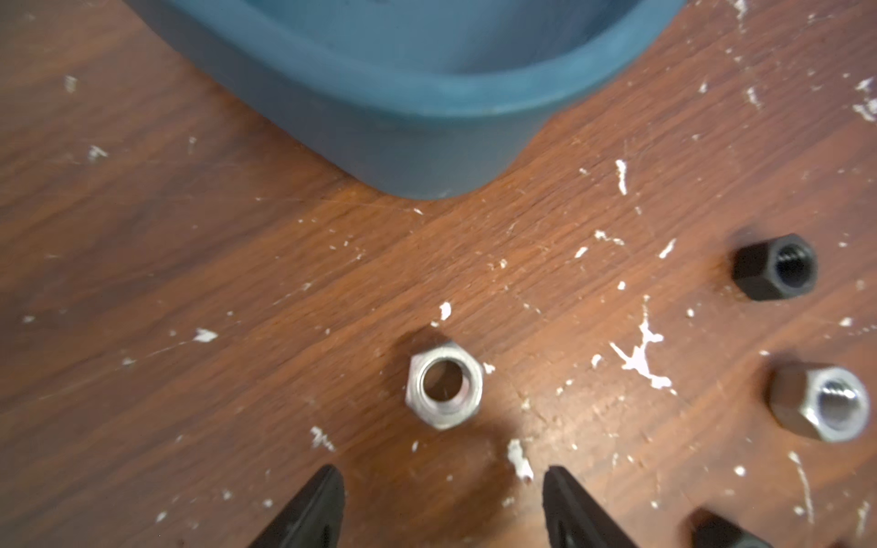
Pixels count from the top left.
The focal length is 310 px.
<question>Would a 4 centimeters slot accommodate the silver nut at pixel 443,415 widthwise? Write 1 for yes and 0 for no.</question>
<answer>1</answer>
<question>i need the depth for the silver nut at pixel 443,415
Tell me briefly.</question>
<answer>9.7 centimeters from the camera.</answer>
